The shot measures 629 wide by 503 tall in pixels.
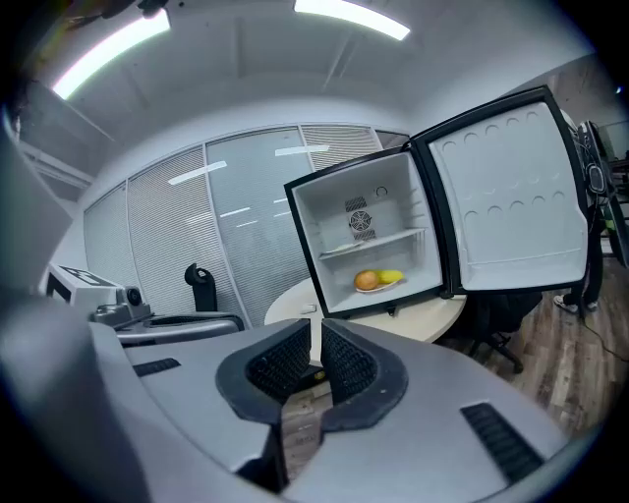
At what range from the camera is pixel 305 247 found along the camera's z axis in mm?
452

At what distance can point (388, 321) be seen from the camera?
0.38 m

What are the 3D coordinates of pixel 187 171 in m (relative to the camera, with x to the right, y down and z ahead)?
(-1.373, -0.826, 1.180)

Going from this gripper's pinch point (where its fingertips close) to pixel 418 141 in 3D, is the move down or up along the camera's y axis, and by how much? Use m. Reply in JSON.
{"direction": "up", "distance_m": 0.330}

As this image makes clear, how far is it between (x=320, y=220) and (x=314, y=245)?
0.656 feet

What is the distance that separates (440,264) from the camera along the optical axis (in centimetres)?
36.5

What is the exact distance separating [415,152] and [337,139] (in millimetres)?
1769

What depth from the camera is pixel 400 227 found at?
0.56 m

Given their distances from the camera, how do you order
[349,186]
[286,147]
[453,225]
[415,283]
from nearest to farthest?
[453,225] → [415,283] → [349,186] → [286,147]

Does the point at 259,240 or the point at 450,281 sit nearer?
the point at 450,281

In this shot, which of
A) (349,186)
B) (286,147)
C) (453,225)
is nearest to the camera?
(453,225)

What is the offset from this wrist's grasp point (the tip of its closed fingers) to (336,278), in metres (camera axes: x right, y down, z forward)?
(0.099, 0.080, 0.541)

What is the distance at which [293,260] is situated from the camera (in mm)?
1442

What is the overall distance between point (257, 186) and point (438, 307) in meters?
1.62

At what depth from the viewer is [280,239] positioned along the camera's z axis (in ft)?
4.65

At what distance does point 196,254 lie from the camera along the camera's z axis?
1205 millimetres

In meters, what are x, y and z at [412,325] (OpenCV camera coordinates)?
(0.254, 0.203, 0.326)

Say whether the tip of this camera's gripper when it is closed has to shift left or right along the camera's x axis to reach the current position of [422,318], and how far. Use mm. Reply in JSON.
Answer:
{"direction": "right", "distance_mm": 297}

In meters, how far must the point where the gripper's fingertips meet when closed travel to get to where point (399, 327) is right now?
0.36

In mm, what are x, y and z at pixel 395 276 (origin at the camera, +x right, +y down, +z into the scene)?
(268, 94, 461)

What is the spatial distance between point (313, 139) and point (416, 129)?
1.89 meters

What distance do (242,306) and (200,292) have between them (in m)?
0.41

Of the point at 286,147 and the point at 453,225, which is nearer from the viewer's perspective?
the point at 453,225

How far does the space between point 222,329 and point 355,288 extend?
51.2 centimetres

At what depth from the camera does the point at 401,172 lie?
0.42 metres

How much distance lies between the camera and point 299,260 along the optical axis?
1458 mm
